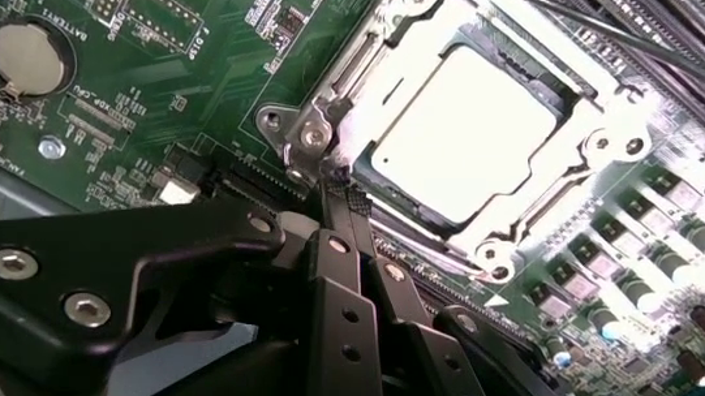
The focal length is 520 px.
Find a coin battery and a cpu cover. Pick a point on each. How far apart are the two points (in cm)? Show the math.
Coin battery: at (30, 56), depth ≈ 14.2 cm
Cpu cover: at (430, 26), depth ≈ 13.4 cm
Gap across the image ≈ 10.9 cm
Depth gap = 14.2 - 13.4 = 0.8 cm
Total distance = √(gap across the image² + depth gap²) = √(10.9² + 0.8²) = 10.9 cm
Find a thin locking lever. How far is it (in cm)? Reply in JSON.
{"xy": [606, 26], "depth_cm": 13.7}
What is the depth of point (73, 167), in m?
0.16
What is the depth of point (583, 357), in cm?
19.7
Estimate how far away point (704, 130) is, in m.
0.15
